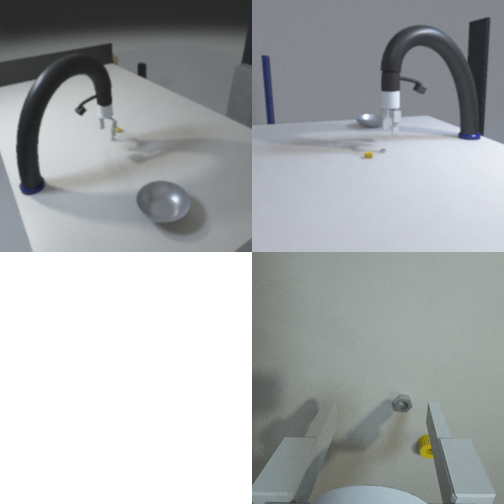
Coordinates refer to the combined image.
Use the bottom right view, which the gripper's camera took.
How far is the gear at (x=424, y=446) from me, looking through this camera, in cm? Estimated at 25.3 cm.
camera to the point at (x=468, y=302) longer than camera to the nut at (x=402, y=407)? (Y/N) N
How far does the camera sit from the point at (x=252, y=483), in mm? Maybe 342 mm.
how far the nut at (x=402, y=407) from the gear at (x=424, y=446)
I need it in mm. It's about 62 mm.
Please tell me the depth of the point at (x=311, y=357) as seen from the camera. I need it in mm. 224 mm.
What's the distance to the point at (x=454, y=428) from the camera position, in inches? I'd estimate 10.2 in.
